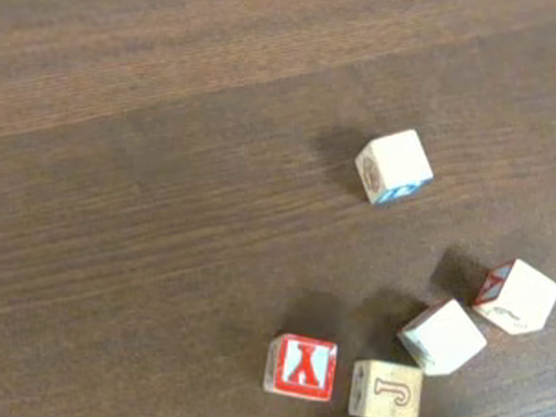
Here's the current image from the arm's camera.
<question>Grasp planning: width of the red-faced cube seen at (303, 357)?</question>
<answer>Roughly 0.034 m.</answer>
